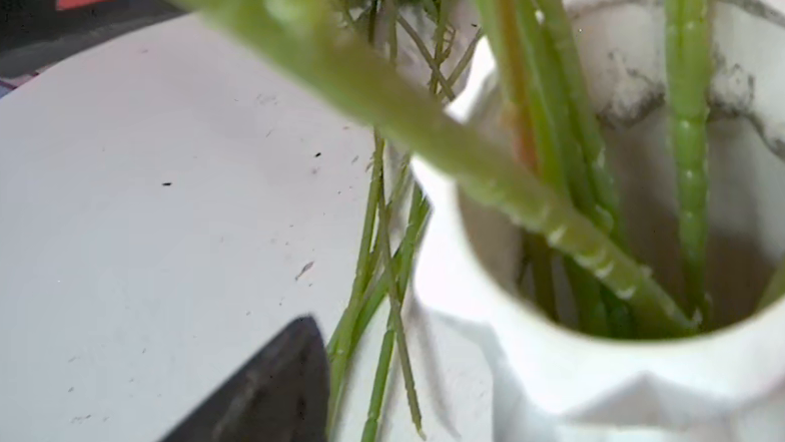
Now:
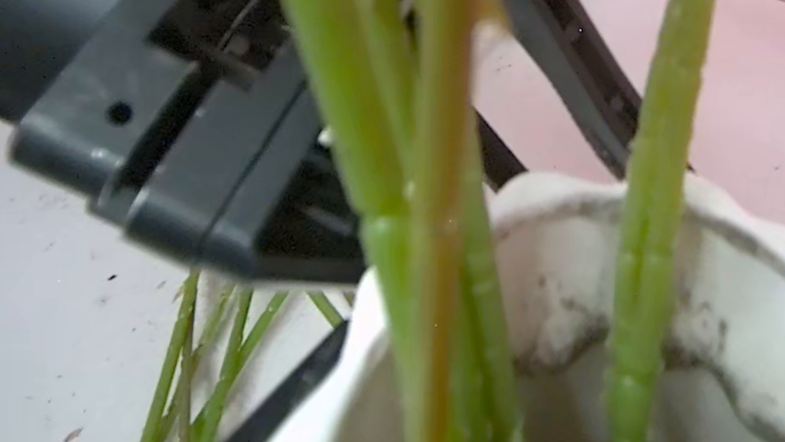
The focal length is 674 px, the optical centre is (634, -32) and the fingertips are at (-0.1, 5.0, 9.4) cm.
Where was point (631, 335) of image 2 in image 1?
[681, 87]
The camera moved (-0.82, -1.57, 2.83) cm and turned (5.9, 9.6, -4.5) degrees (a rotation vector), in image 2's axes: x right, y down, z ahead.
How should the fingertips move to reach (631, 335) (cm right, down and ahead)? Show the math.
Match in image 1: (681, 87)
Lens distortion: small
Without the rotation = (681, 87) rotated by (-5.9, -9.6, 4.5) degrees = (555, 160)
Parallax in y = 160 - 335 = -175 px
Pixels from centre = 160 - (-32) = 192 px
Depth = (focal length · move down - pixels from centre · move ahead) / parallax = (674 · (-1.57) - 192 · 2.83) / (-175) = (-1058.18 - 543.36) / (-175) = -1601.54 / (-175) = 9.2 cm
Right of the camera ≈ 0.0 cm
Down from the camera ≈ 4.7 cm
From the fingertips = (right, down, depth) - fingertips = (0.0, 4.7, 9.2) - (-0.1, 5.0, 9.4) = (0.1, -0.3, -0.2) cm
Would closing now pinch that exact spot? yes
